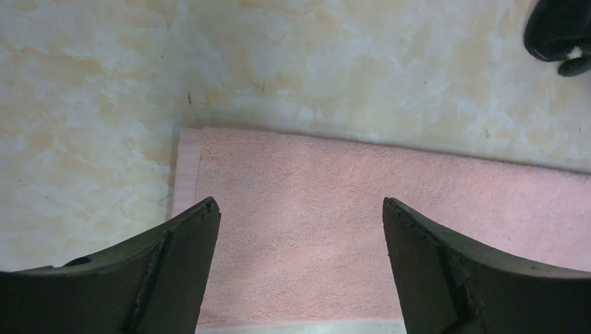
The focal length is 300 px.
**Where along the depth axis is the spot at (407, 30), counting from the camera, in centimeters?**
approximately 24.2 centimeters

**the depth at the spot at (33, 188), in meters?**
approximately 0.220 meters

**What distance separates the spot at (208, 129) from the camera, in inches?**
approximately 9.0 inches

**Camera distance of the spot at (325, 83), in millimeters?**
approximately 240 millimeters

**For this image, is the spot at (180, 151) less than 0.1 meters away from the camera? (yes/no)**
no

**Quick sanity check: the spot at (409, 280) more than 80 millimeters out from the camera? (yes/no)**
yes

